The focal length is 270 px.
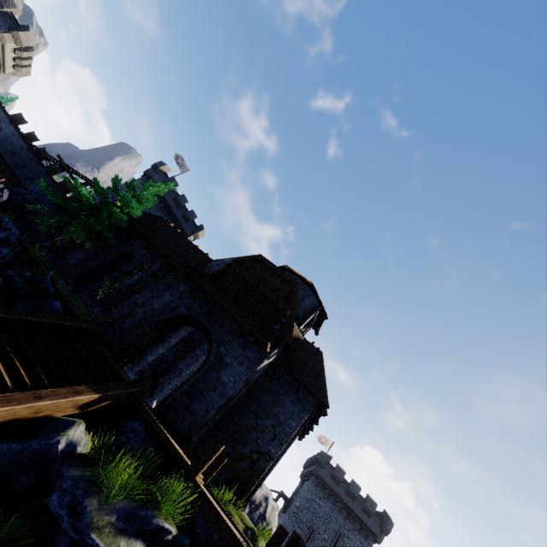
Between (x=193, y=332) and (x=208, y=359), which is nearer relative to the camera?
(x=208, y=359)

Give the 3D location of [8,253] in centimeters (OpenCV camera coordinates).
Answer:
(-907, -69, 938)

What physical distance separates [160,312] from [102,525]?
9041 mm

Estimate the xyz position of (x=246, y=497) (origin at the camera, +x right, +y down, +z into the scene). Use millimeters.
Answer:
(-1140, 9461, 11578)

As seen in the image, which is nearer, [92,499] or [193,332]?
[92,499]

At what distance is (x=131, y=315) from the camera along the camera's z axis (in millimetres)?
12930

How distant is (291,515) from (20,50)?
6539 cm

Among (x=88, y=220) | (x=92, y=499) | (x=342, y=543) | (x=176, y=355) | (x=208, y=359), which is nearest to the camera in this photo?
(x=92, y=499)

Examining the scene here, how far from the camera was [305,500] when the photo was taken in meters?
36.8

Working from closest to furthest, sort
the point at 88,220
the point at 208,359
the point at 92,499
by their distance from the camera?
the point at 92,499 < the point at 208,359 < the point at 88,220

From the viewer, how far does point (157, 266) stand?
18.6 meters

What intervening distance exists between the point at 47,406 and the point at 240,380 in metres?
6.81

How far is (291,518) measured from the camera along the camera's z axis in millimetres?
35531

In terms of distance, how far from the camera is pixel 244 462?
12234 millimetres

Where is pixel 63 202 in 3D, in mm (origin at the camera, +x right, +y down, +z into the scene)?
(-12197, -4099, 15898)

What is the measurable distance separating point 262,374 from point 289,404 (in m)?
1.99

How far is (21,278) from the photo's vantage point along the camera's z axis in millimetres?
8742

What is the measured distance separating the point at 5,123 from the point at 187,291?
3512 centimetres

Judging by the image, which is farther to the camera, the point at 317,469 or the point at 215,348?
the point at 317,469

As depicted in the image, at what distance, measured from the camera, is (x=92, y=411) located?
752 cm

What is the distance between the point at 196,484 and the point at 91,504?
2.86 metres

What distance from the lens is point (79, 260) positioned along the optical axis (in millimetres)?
18234

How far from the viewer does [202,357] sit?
20.5m
